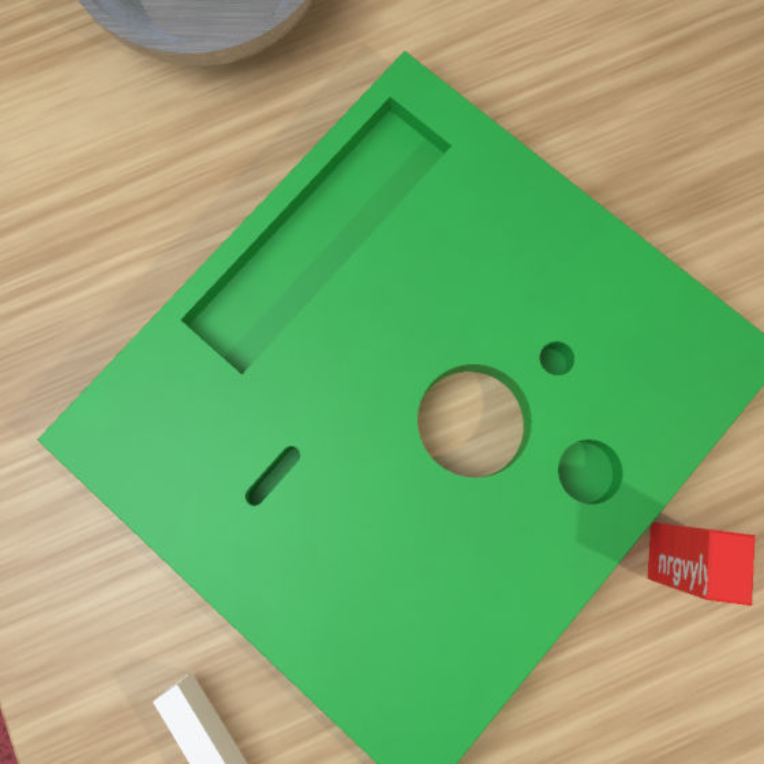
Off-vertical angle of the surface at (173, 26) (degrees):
89 deg
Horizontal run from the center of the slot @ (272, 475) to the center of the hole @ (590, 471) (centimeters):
11.4cm
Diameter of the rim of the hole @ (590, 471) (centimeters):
2.3cm
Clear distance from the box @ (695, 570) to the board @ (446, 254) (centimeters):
0.4cm
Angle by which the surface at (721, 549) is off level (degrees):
0 deg
